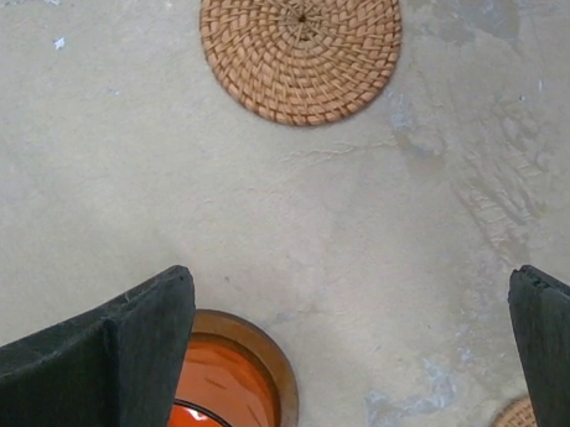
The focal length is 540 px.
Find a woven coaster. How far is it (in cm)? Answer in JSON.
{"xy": [301, 11], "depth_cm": 28.7}
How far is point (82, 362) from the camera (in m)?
0.09
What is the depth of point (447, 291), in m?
0.31
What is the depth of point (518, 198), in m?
0.31
